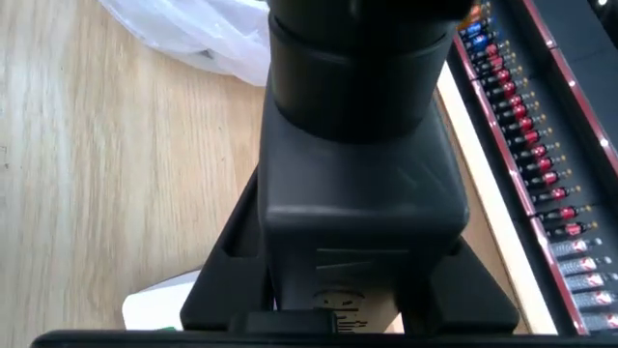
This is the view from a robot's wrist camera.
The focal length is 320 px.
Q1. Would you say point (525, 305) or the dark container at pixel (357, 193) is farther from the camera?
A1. point (525, 305)

